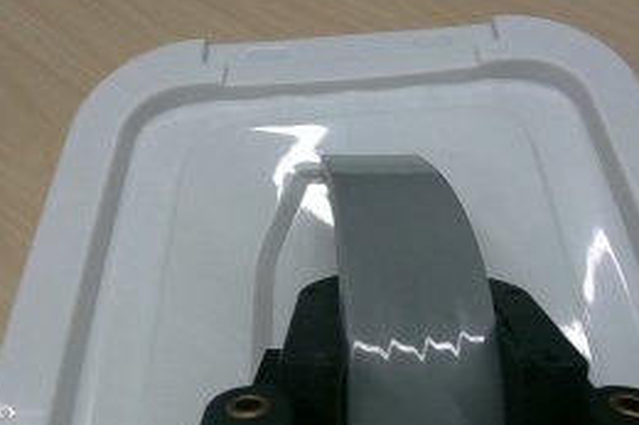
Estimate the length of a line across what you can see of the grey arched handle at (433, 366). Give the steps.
Real size ≈ 2.3 cm
Opposite edges: (347, 370), (499, 363)
Size in pixels = √((499 − 347)² + (370 − 363)²) = 152 px
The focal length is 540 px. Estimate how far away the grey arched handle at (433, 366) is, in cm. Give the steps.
Depth = focal length × real size ÷ size in pixels = 540 × 2.3 ÷ 152 = 8.2 cm
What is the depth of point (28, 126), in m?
0.344
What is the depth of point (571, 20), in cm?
36.4
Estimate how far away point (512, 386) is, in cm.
7.8
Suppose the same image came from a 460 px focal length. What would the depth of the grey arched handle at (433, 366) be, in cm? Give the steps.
Depth = focal length × real size ÷ size in pixels = 460 × 2.3 ÷ 152 = 7.0 cm
